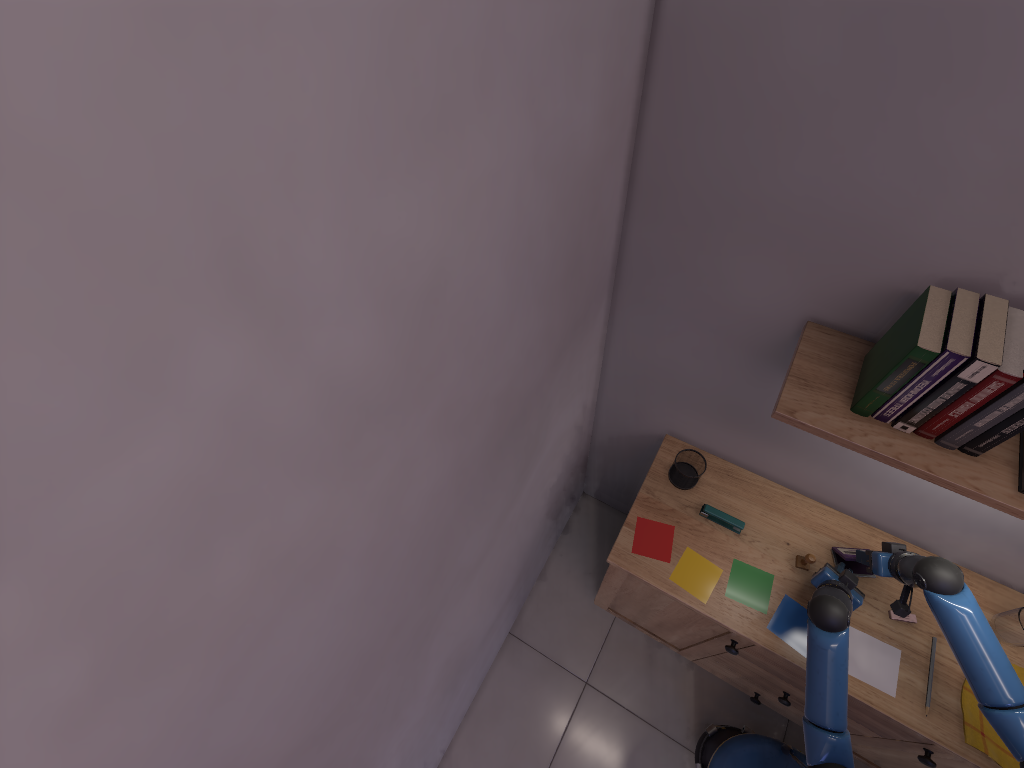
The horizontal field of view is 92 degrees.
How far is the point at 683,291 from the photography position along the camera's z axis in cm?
102.4

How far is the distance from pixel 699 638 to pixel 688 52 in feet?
4.991

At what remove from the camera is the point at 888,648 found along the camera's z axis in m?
1.149

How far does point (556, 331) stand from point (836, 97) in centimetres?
49.9

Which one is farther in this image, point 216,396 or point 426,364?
point 426,364

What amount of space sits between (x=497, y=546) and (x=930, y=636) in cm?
103.3

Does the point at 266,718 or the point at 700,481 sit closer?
the point at 266,718

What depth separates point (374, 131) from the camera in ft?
1.081

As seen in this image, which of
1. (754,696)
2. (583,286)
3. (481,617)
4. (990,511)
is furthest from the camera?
(754,696)

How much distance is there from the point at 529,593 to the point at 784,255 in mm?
1653

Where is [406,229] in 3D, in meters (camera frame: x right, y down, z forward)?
(-0.085, -0.125, 0.400)

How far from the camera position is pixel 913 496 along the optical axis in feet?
3.727

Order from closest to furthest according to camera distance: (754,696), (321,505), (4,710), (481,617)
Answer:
1. (4,710)
2. (321,505)
3. (481,617)
4. (754,696)

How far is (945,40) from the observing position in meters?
0.548

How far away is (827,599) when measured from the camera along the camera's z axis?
1040 mm

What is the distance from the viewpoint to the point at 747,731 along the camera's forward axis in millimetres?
1601

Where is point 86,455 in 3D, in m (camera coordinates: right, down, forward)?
(-0.216, 0.036, 0.251)

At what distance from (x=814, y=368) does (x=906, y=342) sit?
0.534 feet

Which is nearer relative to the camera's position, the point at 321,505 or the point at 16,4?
the point at 16,4

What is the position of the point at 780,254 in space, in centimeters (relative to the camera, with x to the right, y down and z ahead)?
(46.0, -22.2, 84.7)

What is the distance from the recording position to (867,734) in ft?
4.345

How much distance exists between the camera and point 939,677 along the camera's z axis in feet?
3.651

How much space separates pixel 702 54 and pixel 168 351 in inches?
29.44
